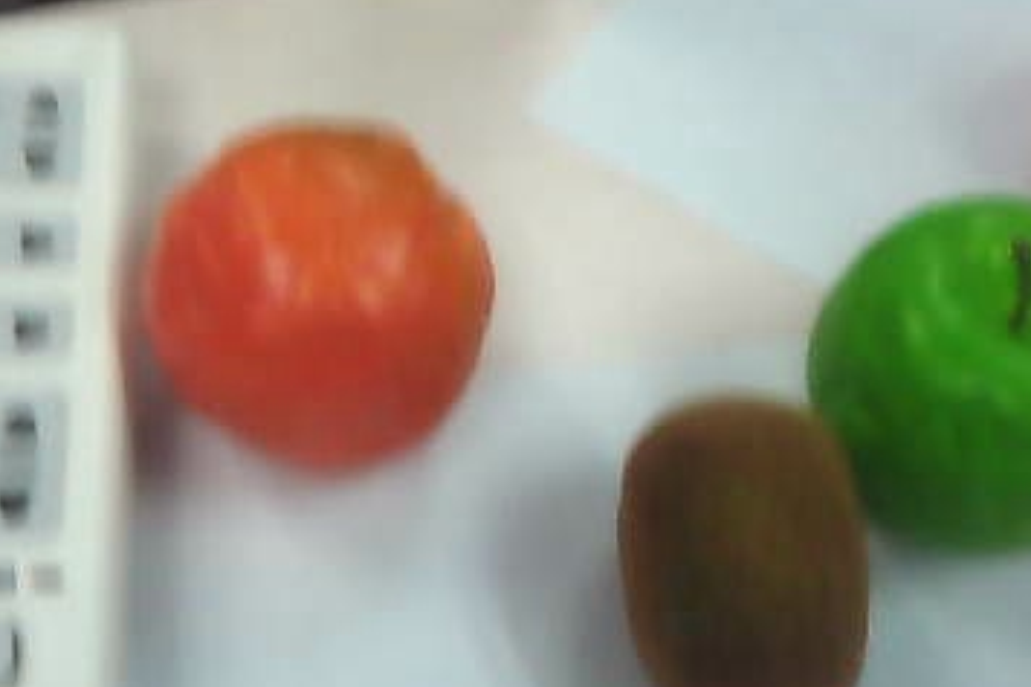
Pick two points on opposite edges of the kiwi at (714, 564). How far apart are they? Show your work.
Actual size ≈ 4.8 cm
Endpoints: (624, 574), (863, 549)
Size in the image = √((863 − 624)² + (574 − 549)²) = 240 px
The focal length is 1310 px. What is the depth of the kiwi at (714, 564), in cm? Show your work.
Depth = focal length × actual size / size in the image = 1310 × 4.8 / 240 = 26.2 cm
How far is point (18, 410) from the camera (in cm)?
27.3
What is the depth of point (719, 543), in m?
0.261
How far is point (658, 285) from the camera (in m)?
0.359
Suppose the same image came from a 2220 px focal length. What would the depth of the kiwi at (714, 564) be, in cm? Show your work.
Depth = focal length × actual size / size in the image = 2220 × 4.8 / 240 = 44.4 cm
